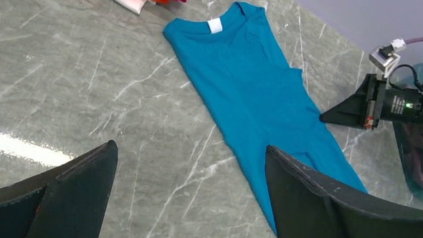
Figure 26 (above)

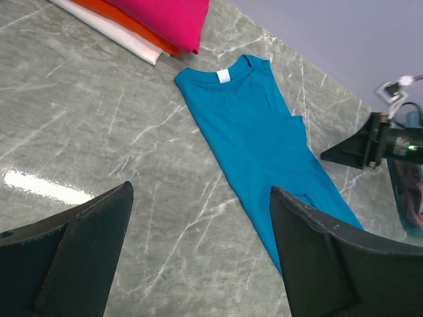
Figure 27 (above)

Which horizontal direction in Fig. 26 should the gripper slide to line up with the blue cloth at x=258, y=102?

Right.

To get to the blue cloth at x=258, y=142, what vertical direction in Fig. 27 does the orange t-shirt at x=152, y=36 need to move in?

Down.

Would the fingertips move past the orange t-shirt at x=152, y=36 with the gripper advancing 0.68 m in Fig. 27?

Yes.

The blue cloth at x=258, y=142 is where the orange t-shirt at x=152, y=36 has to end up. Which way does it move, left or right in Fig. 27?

Right.

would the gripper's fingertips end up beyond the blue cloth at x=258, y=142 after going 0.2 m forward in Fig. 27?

No.

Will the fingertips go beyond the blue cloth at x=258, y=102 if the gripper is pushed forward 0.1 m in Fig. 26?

No.

